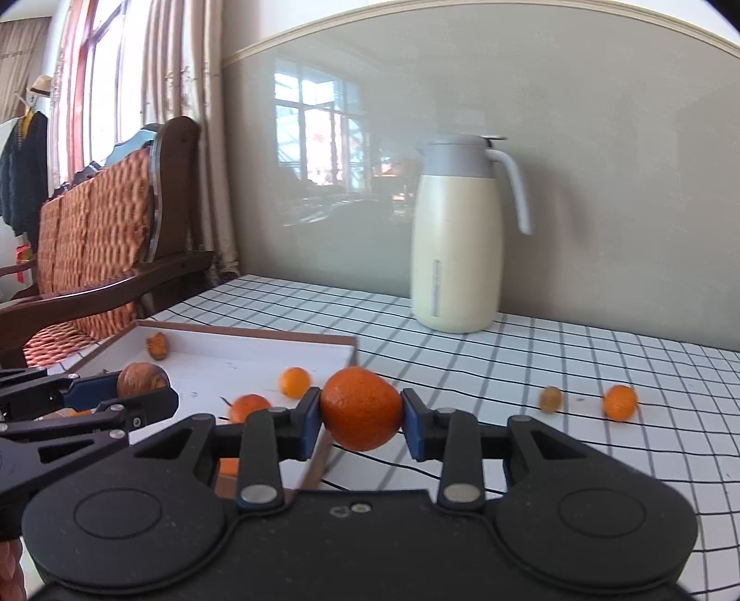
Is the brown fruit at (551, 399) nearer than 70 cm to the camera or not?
yes
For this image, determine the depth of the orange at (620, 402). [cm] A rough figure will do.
about 26 cm
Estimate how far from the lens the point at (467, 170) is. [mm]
about 397 mm
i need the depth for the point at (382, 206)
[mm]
about 608 mm
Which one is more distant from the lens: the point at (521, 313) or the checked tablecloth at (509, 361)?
the point at (521, 313)
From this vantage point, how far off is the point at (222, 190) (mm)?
about 732 mm
